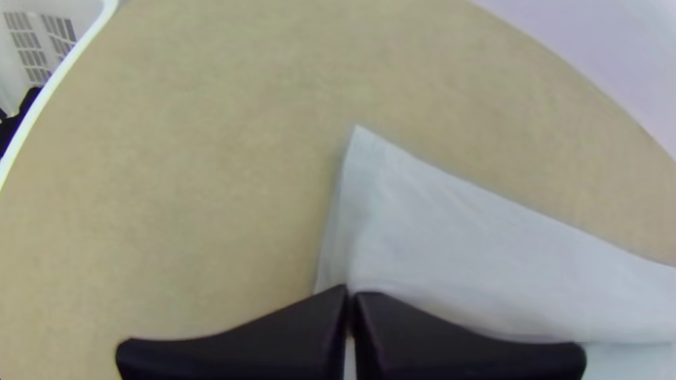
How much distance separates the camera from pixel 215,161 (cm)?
Roughly 18.5 centimetres.
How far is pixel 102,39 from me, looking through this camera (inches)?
Roughly 7.9 inches.
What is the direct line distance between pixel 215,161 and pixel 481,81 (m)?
Roughly 0.214 metres.
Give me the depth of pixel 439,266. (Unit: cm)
Roughly 18.5 centimetres.
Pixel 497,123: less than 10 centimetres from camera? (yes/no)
No.
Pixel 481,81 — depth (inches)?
Roughly 9.9 inches.
